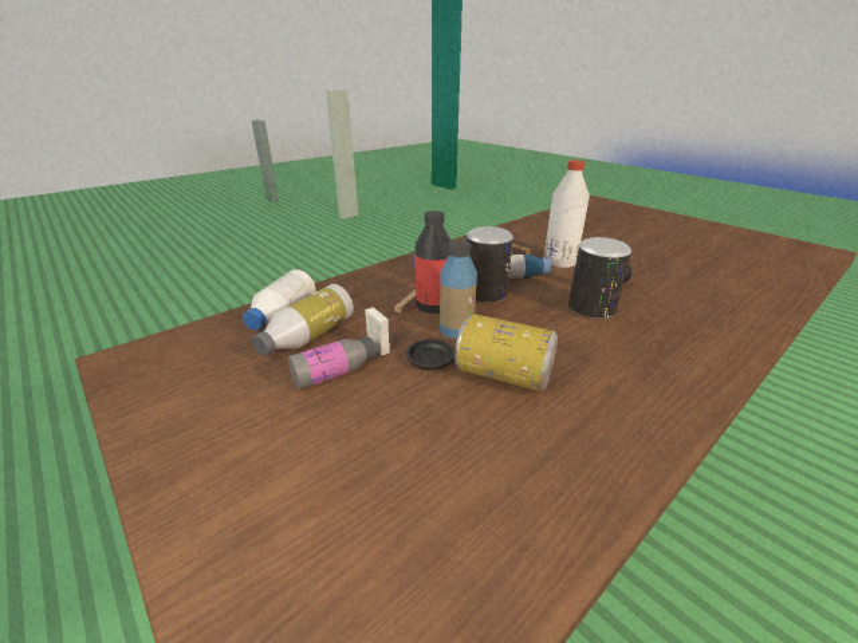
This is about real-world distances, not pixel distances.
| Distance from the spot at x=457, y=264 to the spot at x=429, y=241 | 0.081 m |
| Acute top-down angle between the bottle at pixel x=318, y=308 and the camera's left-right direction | 57 degrees |
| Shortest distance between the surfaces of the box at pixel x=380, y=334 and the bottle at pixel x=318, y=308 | 0.054 m |
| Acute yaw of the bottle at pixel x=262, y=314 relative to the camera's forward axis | 19 degrees |
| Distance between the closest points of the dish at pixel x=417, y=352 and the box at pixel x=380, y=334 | 0.025 m |
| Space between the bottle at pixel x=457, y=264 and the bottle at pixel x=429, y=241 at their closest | 0.029 m |
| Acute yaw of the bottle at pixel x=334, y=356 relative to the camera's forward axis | 58 degrees |
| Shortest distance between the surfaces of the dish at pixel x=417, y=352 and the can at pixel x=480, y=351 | 0.012 m |
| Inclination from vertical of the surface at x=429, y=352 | 88 degrees |
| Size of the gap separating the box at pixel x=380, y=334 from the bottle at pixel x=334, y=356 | 0.014 m |
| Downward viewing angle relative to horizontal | 31 degrees |
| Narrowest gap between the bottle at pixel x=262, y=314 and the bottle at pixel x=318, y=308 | 0.017 m |
